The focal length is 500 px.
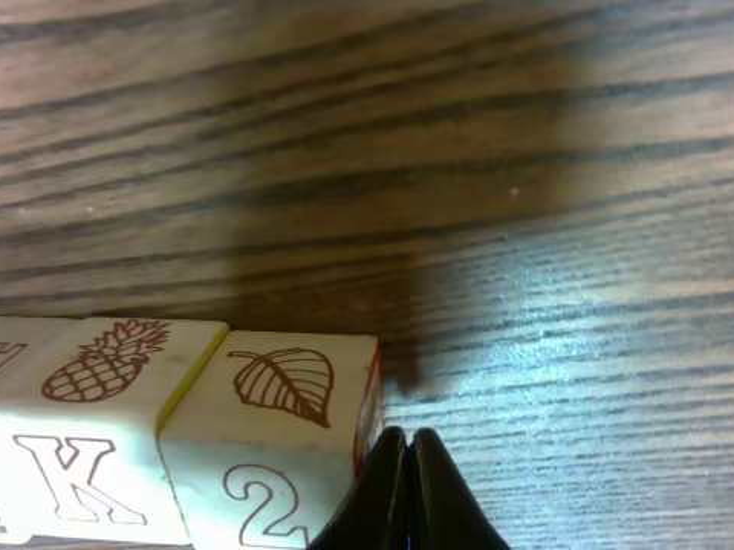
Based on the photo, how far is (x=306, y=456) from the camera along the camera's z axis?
0.251ft

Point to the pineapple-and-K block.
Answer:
[92,413]

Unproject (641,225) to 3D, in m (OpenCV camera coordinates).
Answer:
(0.047, -0.009, 0.081)

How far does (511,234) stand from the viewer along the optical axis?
0.09 meters

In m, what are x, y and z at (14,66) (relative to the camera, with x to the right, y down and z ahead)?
(-0.058, -0.034, 0.086)

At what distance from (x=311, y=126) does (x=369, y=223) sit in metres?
0.02

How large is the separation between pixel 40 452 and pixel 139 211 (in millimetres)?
44

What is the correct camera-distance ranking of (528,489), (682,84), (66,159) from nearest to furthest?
(682,84), (66,159), (528,489)

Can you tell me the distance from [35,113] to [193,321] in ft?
0.15

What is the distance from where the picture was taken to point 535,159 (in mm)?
79

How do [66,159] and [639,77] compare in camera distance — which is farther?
[66,159]

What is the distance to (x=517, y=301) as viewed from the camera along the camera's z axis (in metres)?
0.09

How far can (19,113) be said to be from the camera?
8.9 cm

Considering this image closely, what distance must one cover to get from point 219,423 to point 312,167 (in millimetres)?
45

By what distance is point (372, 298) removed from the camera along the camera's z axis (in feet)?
0.31

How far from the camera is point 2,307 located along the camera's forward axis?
109 mm

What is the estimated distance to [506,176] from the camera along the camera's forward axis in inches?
3.20
